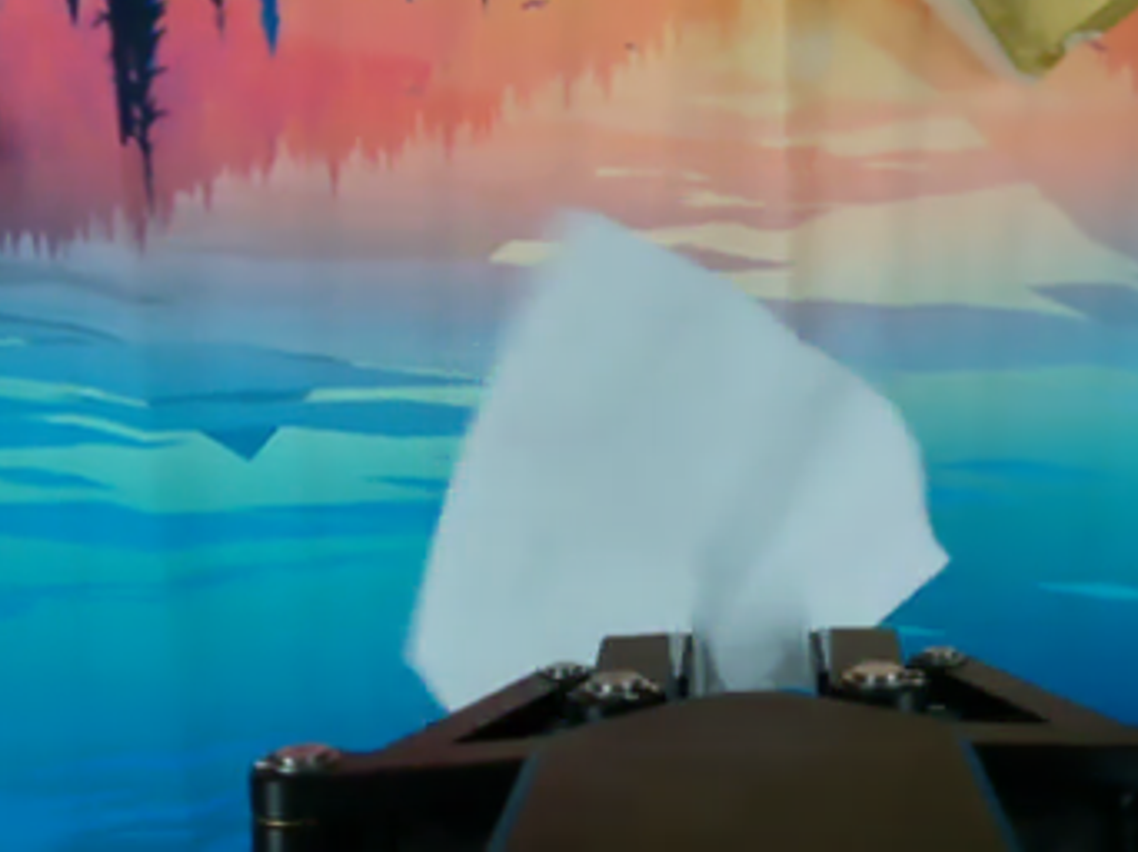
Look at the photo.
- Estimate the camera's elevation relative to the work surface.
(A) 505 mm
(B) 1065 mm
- (A) 505 mm
